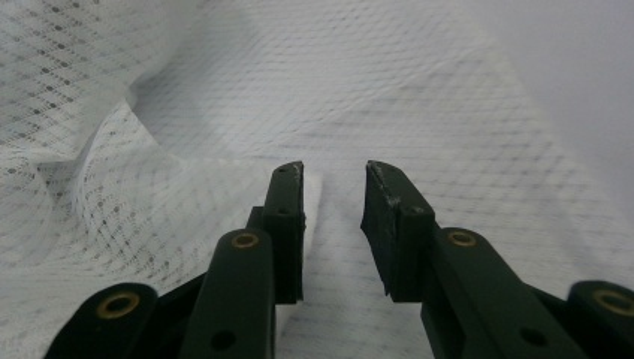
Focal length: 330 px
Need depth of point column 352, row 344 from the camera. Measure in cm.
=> 12.1 centimeters
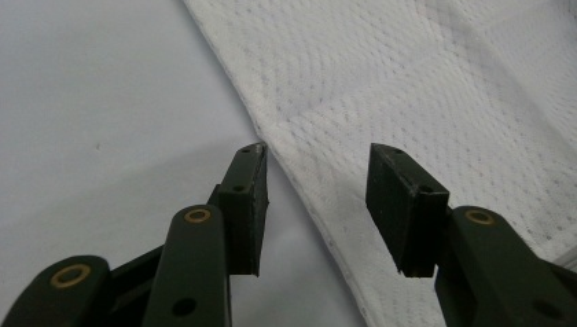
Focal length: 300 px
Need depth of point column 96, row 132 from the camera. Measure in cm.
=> 10.6 centimeters
